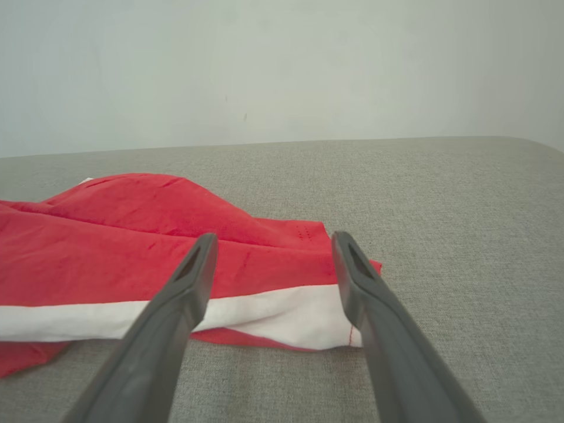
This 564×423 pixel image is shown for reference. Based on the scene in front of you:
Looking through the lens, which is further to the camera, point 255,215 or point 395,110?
point 395,110

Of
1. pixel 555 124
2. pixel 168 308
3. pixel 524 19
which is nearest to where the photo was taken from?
pixel 168 308

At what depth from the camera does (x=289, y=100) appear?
59.2 centimetres

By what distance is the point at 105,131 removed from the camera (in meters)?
0.649

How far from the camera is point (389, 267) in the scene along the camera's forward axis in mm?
201

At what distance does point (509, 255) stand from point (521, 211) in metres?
0.071

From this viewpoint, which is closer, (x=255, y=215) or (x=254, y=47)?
(x=255, y=215)

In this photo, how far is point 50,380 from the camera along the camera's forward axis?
15.4 cm

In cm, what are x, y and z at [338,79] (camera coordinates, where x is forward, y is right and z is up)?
(56.6, 10.9, 25.2)

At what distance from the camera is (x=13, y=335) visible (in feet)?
0.482

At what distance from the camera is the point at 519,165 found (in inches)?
13.04

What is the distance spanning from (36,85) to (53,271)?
2.184ft

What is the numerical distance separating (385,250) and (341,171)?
13.4 centimetres

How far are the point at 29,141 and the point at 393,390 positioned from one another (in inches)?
35.01

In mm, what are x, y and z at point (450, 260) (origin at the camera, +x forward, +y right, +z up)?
(203, 124, -36)

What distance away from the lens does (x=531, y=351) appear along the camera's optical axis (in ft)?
0.485

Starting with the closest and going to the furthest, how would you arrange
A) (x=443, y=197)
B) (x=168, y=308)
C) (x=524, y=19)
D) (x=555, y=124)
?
(x=168, y=308)
(x=443, y=197)
(x=524, y=19)
(x=555, y=124)

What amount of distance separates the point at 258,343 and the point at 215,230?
3.05 inches

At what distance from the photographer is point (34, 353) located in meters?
0.156

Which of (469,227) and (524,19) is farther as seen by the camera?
(524,19)

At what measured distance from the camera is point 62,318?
14.8 cm

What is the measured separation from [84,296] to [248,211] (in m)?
0.145

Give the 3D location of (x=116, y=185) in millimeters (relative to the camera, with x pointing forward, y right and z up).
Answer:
(209, -119, 19)
